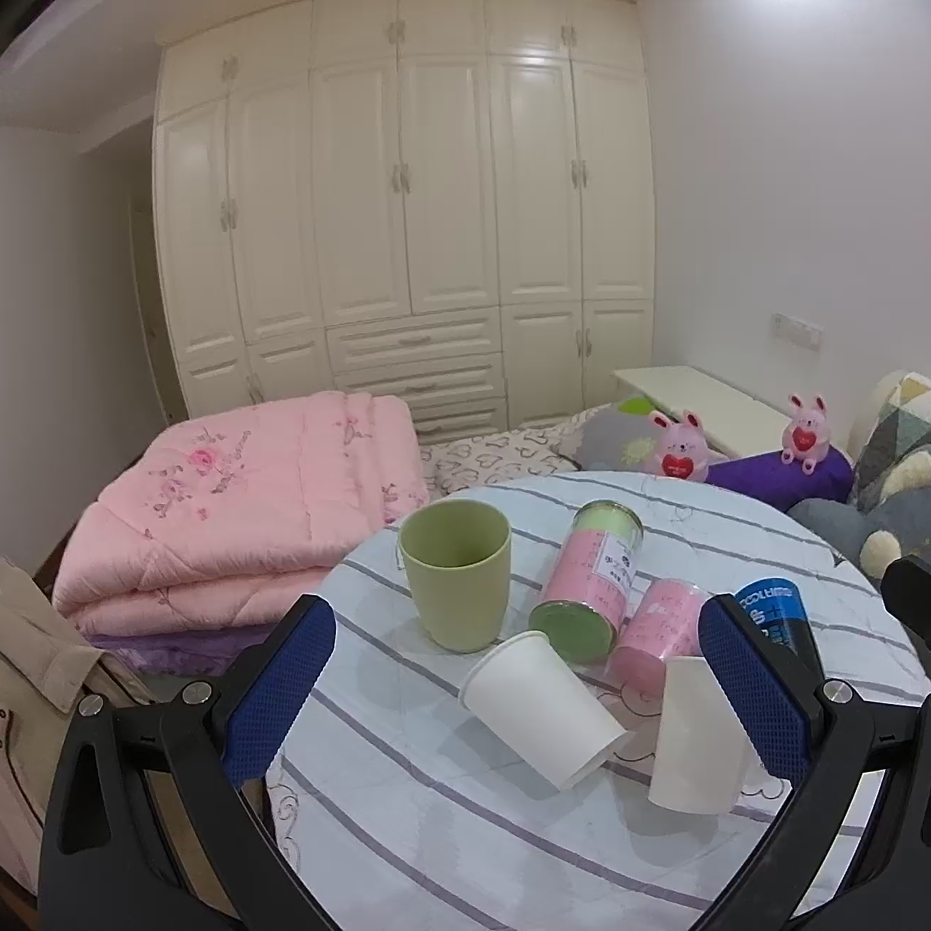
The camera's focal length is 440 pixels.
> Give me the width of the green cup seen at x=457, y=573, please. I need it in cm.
7.1
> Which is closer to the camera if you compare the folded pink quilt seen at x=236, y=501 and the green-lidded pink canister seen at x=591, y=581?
green-lidded pink canister
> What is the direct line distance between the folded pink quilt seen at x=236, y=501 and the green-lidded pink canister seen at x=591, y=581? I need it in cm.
84.2
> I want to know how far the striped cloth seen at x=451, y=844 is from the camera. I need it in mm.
184
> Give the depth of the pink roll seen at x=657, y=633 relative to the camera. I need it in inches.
10.5
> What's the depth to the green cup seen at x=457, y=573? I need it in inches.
10.6
